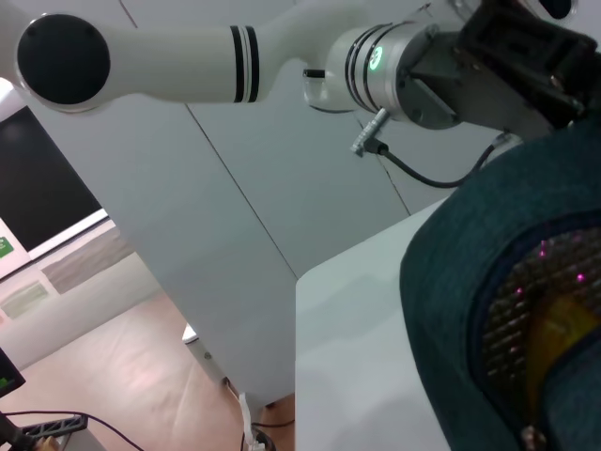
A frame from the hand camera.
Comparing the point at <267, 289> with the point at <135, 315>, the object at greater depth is the point at <135, 315>.
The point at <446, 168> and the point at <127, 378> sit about one hundred seventy-seven centimetres from each other.
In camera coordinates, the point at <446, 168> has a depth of one hundred forty-eight centimetres.
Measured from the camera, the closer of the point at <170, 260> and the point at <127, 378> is the point at <170, 260>.
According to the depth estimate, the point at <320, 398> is forty-nine centimetres from the camera.
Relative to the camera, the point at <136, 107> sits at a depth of one hundred forty-seven centimetres.
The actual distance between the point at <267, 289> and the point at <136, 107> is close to sixty-two centimetres.
